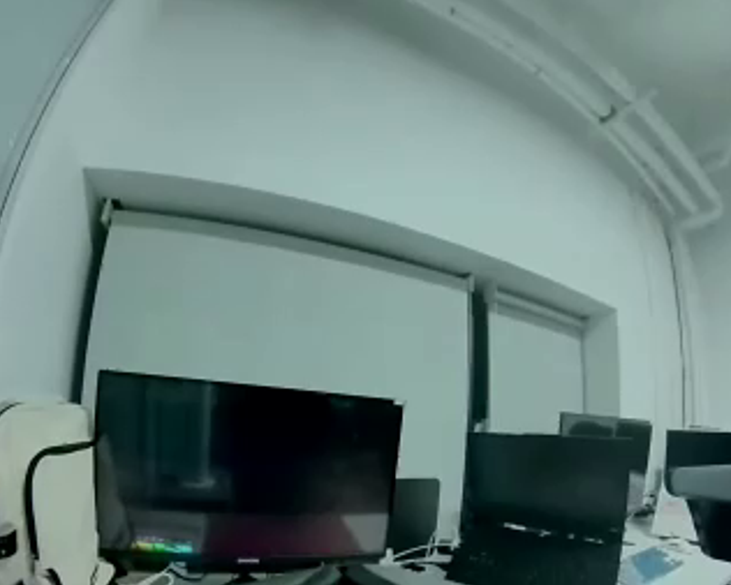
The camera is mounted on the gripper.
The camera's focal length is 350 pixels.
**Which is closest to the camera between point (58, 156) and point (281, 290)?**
point (58, 156)

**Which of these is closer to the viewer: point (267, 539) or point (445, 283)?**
point (267, 539)

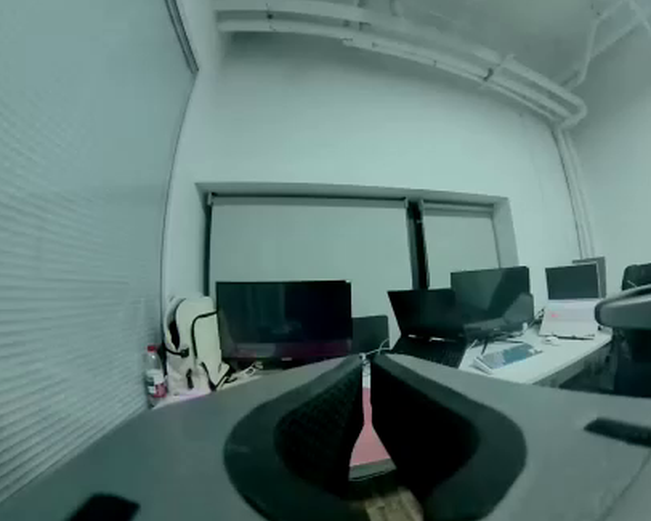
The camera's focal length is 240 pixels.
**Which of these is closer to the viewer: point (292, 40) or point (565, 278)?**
point (565, 278)

